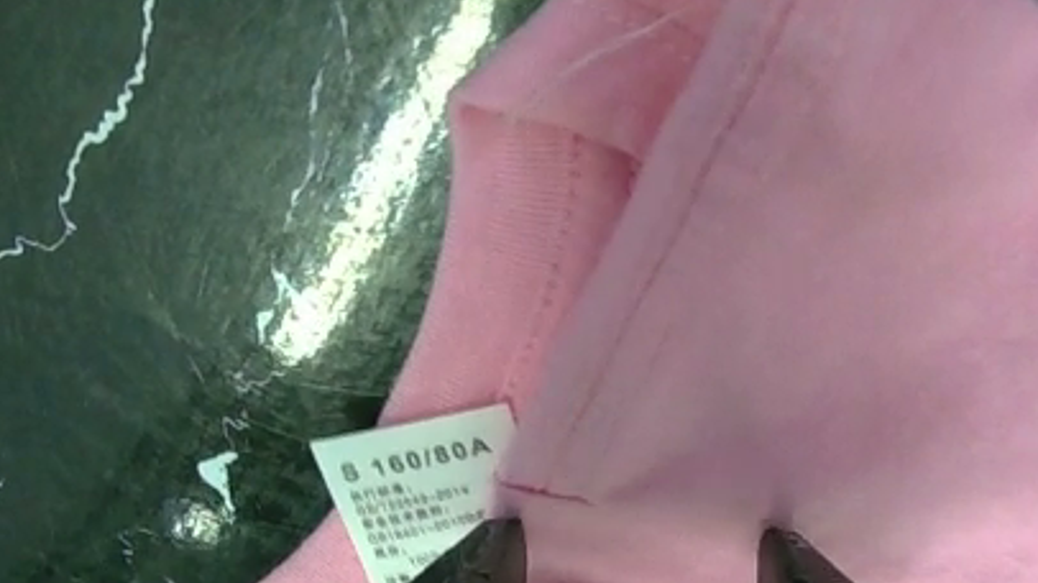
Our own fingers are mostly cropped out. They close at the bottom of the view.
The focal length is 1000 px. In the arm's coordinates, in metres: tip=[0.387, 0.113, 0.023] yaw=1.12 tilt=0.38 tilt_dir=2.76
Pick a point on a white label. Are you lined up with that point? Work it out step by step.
White label: pixel (412, 487)
Spot straight below the gripper: (642, 528)
Gap right in the picture ~ -0.036 m
Gap up in the picture ~ 0.006 m
Picture right, in the arm's axes = (cos(yaw), sin(yaw)) = (cos(1.12), sin(1.12)) = (0.436, 0.900)
Picture up, in the arm's axes = (-sin(yaw), cos(yaw)) = (-0.900, 0.436)
Move = gap right * picture right + gap up * picture up = -0.036 * (0.436, 0.900) + 0.006 * (-0.900, 0.436) = (-0.021, -0.030) m
Target = tip + move = (0.387, 0.113) + (-0.021, -0.030) = (0.366, 0.083) m
Length of the move = sqrt((-0.021)**2 + (-0.030)**2) = 0.037 m
Lined up (within 0.02 m)? 0.037 >= 0.02, so no
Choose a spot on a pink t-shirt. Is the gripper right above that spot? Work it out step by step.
Pink t-shirt: pixel (834, 251)
Spot straight below the gripper: (642, 528)
Gap right in the picture ~ 0.024 m
Gap up in the picture ~ 0.046 m
Picture right, in the arm's axes = (cos(yaw), sin(yaw)) = (cos(1.12), sin(1.12)) = (0.436, 0.900)
Picture up, in the arm's axes = (-sin(yaw), cos(yaw)) = (-0.900, 0.436)
Move = gap right * picture right + gap up * picture up = 0.024 * (0.436, 0.900) + 0.046 * (-0.900, 0.436) = (-0.031, 0.042) m
Target = tip + move = (0.387, 0.113) + (-0.031, 0.042) = (0.356, 0.155) m
Length of the move = sqrt((-0.031)**2 + 0.042**2) = 0.052 m
Lined up (within 0.02 m)? 0.052 >= 0.02, so no
